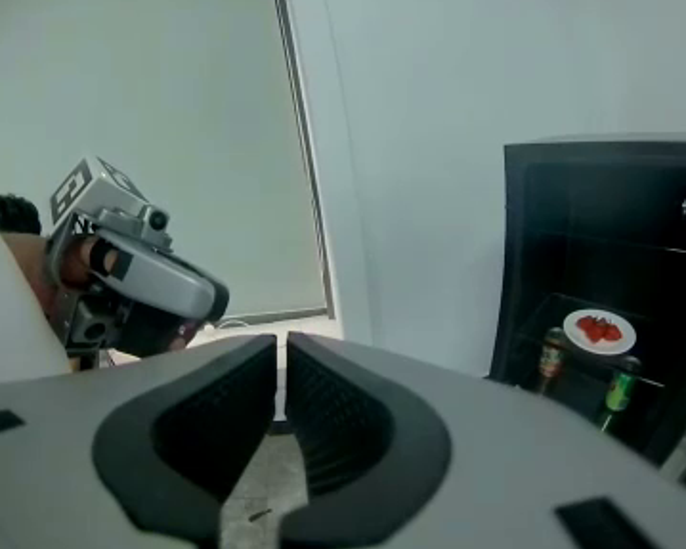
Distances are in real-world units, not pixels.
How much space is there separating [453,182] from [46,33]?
1704mm

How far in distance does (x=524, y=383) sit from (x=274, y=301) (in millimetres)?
880

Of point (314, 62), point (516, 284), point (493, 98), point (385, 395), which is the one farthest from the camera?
point (493, 98)

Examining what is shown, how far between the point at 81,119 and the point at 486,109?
1.475 metres

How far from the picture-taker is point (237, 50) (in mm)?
735

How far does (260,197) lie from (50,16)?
1234 mm

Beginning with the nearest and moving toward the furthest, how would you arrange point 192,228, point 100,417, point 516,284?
1. point 100,417
2. point 516,284
3. point 192,228

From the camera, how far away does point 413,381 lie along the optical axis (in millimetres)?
86

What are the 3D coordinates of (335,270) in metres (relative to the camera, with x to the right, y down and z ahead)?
(-0.023, -0.011, 0.924)

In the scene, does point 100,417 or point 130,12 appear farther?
point 130,12

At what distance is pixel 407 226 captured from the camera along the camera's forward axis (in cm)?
89.7

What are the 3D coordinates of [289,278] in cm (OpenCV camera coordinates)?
(-20.5, 1.9, 112.3)

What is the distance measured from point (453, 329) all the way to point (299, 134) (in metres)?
0.896

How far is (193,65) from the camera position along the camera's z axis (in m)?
0.731

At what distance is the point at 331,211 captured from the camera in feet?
2.773

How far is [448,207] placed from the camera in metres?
0.892

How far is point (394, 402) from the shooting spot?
0.076 m

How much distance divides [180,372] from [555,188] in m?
0.636

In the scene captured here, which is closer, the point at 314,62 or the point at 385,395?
the point at 385,395

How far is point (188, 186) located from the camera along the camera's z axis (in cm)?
90.9

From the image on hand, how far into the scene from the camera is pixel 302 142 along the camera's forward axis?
89.3 centimetres

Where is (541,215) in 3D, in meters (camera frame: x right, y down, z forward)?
(0.384, -0.093, 0.511)
